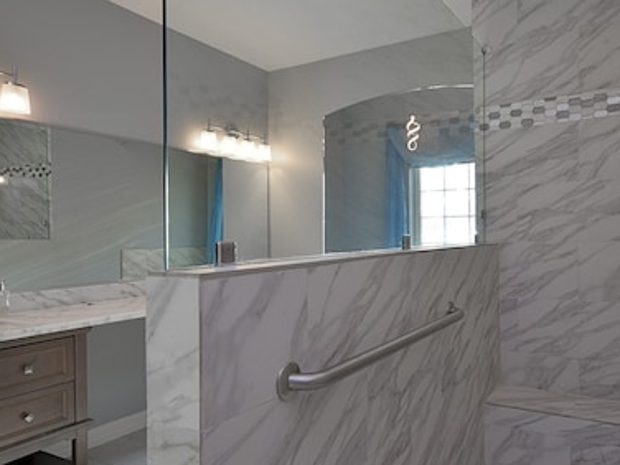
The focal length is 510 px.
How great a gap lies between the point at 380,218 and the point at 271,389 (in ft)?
3.11

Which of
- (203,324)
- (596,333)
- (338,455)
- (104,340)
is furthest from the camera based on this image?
(104,340)

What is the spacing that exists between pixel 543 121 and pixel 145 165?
2080 millimetres

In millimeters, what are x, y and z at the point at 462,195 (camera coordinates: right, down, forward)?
(748, -178, 2431)

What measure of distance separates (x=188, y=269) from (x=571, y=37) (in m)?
2.41

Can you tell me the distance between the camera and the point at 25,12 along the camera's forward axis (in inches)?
113

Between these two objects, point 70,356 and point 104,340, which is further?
point 104,340

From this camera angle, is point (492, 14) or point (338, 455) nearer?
point (338, 455)

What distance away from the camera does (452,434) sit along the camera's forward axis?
1919 mm

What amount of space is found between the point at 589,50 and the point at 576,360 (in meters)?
1.55

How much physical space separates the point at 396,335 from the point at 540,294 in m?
1.41

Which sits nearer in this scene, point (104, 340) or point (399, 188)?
point (399, 188)

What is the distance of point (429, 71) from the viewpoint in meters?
2.16

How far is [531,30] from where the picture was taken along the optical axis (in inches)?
104

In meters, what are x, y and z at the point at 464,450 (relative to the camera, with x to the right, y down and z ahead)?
(0.66, 0.93, 2.04)

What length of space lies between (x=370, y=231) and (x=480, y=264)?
2.89 feet

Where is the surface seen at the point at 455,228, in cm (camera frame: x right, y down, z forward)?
(68, -2, 230)

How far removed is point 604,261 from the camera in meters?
2.37

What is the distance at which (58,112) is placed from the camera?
9.64ft

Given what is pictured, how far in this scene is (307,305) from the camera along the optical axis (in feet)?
3.72

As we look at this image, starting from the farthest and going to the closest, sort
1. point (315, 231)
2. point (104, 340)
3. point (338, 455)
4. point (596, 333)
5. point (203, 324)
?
point (104, 340), point (596, 333), point (315, 231), point (338, 455), point (203, 324)

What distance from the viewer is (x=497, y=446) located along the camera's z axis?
2255 mm

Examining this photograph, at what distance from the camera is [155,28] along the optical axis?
2.27 meters
